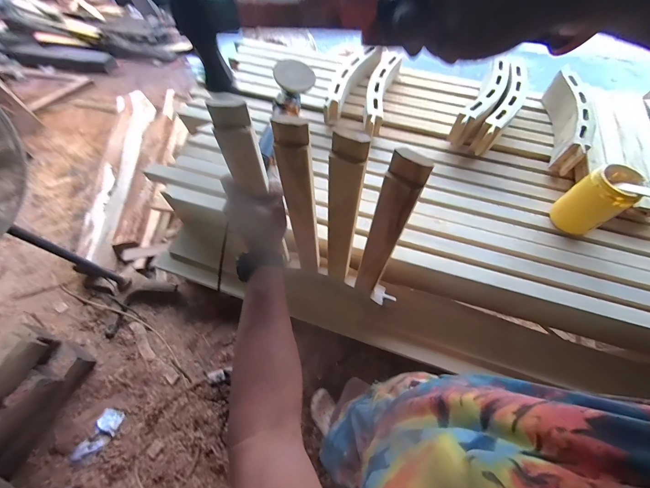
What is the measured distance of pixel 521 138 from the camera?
30.87 inches

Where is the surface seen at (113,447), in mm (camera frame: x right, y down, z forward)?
(-912, 877, 1215)

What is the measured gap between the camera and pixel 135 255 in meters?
1.420

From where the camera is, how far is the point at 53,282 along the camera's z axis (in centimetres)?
155.6

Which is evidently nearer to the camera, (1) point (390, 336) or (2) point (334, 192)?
(2) point (334, 192)

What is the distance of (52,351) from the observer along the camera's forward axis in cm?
126.0

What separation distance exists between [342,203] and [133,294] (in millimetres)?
1529

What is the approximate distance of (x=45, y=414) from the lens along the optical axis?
122.9 centimetres

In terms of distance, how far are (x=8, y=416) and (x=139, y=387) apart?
0.443m

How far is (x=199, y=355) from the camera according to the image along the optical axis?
4.559 feet

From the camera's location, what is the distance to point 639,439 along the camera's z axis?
18.5 centimetres

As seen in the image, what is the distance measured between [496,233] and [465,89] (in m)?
0.498

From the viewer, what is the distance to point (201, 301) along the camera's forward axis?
1.517 meters

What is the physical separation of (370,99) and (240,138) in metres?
0.561

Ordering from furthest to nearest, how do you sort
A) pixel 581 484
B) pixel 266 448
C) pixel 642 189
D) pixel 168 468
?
1. pixel 168 468
2. pixel 642 189
3. pixel 266 448
4. pixel 581 484

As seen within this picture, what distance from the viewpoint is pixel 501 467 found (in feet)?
0.654

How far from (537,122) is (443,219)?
45.3 cm

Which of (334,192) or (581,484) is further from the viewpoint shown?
(334,192)

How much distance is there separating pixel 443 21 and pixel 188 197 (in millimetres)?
651

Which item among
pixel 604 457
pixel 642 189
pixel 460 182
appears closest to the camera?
pixel 604 457

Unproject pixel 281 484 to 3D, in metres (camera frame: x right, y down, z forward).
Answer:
(-0.039, 0.212, 0.249)

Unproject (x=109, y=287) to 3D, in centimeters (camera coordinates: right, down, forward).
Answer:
(-114.6, 23.0, 149.9)
